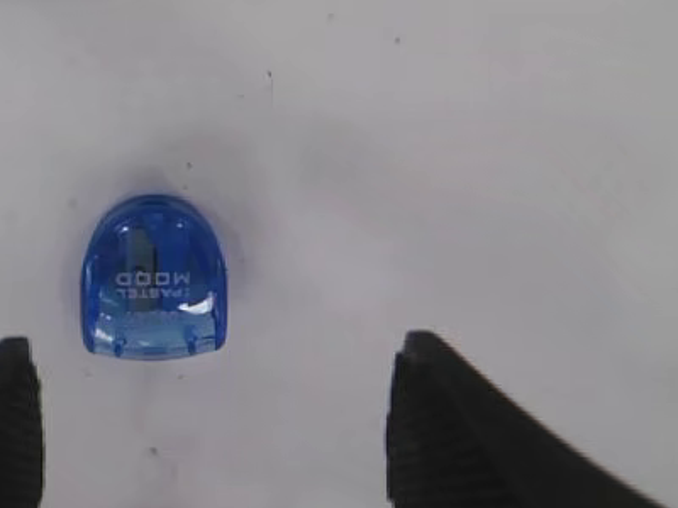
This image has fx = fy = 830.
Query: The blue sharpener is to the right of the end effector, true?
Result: no
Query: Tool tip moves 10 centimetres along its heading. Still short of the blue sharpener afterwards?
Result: no
